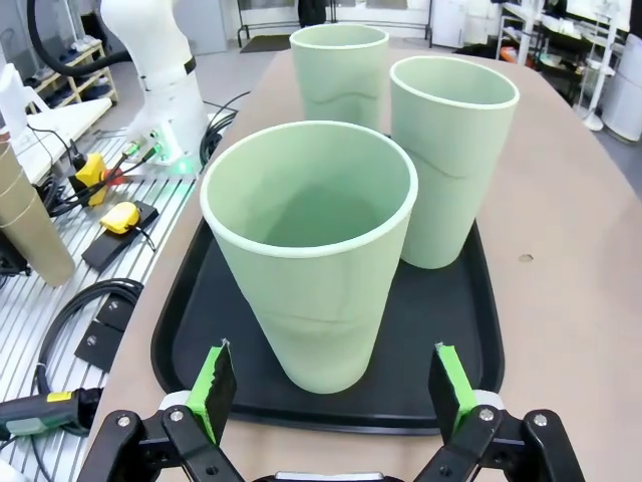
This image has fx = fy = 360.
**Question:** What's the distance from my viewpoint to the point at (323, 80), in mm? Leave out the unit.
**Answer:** 276

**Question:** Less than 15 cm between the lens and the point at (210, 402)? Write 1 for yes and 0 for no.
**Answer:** 1

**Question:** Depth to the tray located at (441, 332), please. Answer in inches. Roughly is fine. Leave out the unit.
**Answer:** 10

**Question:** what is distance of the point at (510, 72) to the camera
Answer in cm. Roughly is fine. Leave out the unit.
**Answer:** 63

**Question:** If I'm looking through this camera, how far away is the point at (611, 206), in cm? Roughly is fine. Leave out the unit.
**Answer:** 35

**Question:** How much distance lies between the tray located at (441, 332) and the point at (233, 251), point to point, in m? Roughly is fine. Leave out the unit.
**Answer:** 0.20

